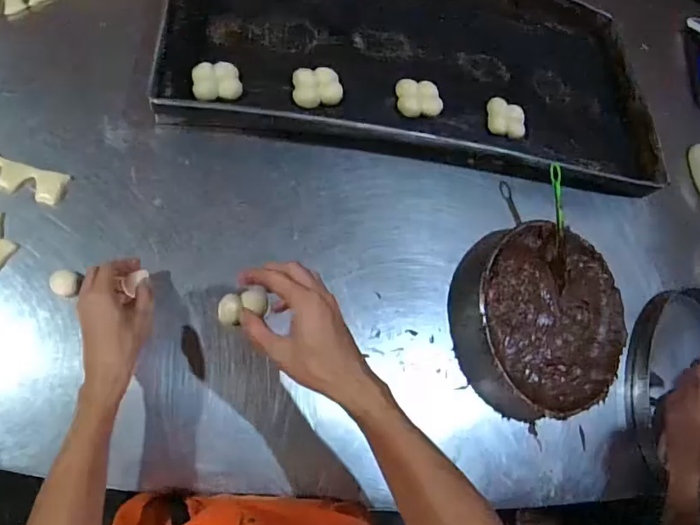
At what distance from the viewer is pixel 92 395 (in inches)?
16.49

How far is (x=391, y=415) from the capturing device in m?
0.432

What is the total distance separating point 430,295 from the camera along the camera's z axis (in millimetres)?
656

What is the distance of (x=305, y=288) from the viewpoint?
45.4 centimetres

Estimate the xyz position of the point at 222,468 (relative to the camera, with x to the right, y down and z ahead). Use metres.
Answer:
(-0.134, 0.230, 0.538)

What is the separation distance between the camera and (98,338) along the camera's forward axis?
0.446m

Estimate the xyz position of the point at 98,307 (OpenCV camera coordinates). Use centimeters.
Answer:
(-24.1, 4.2, 46.1)

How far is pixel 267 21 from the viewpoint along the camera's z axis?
716mm

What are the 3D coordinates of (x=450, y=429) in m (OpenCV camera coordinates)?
(0.135, 0.201, 0.625)

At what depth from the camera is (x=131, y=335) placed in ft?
1.521

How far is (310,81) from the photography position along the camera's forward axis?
26.77 inches

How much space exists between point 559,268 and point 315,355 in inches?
16.19

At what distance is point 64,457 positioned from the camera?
0.386 m

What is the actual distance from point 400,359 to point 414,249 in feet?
0.469
